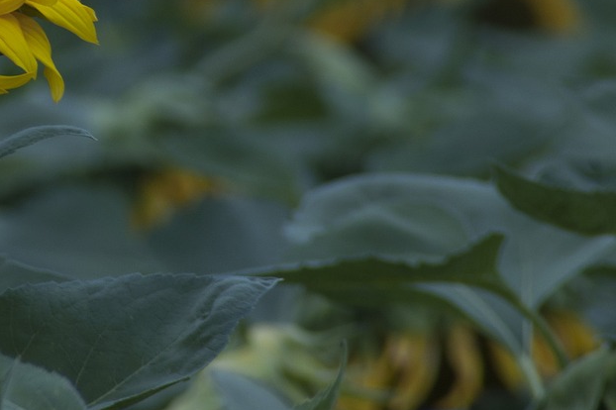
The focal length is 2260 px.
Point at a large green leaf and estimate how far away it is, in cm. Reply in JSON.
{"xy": [439, 231], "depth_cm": 113.4}
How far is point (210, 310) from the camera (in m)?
0.888
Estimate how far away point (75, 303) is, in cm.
89.7
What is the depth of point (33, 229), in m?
1.465
